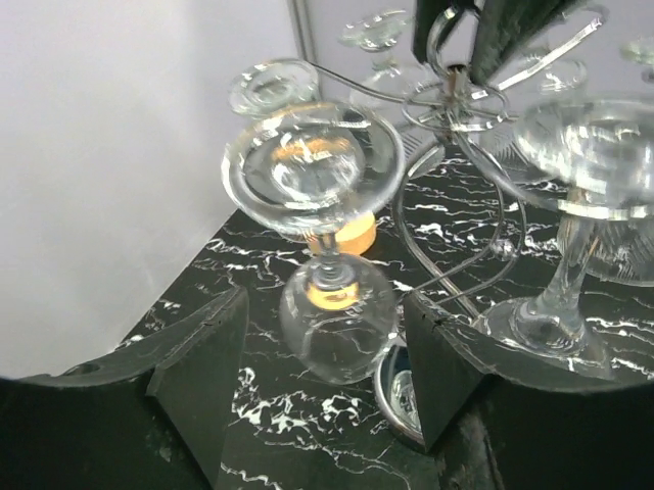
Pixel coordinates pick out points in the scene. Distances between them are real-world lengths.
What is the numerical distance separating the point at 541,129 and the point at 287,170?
0.304 feet

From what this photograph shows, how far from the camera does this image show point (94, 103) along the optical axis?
0.463 meters

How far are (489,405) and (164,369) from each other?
0.062 meters

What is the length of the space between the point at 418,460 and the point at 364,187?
1.102 ft

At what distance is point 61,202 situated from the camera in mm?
447

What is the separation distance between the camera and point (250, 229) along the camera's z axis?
0.695 metres

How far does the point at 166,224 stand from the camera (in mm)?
595

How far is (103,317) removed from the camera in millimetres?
523

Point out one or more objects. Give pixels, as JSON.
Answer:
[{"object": "wine glass", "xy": [332, 306]}]

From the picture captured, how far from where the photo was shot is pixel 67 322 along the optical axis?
1.568 ft

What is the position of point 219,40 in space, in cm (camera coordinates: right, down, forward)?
(-17.5, -33.3, 63.2)

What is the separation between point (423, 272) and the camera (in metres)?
0.559

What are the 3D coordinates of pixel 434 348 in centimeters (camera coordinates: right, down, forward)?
(2.9, 2.7, 10.9)

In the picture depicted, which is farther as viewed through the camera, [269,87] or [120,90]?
[120,90]

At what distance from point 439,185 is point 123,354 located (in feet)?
2.205

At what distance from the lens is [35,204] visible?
0.422 meters

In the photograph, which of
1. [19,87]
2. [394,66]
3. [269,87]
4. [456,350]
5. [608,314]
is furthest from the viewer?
[608,314]

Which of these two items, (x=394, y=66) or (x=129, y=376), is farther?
(x=394, y=66)
